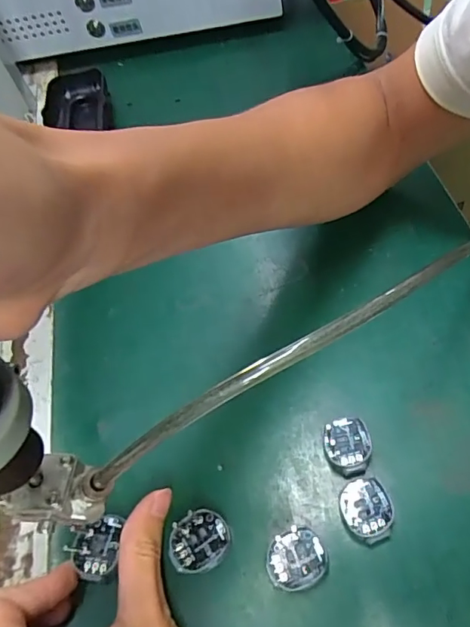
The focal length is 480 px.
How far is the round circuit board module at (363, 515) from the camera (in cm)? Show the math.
Endpoints: (368, 477), (368, 545)
Physical span ≈ 3.4 cm
Span in the image = 545 - 477 = 68 px
Depth = focal length × physical span / span in the image = 480 × 3.4 / 68 = 24.0 cm
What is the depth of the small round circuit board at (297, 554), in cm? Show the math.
Endpoints: (296, 524), (296, 592)
Physical span ≈ 3.2 cm
Span in the image = 592 - 524 = 68 px
Depth = focal length × physical span / span in the image = 480 × 3.2 / 68 = 22.6 cm
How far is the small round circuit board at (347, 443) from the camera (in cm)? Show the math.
Endpoints: (347, 417), (347, 477)
Physical span ≈ 3.2 cm
Span in the image = 477 - 417 = 60 px
Depth = focal length × physical span / span in the image = 480 × 3.2 / 60 = 25.6 cm
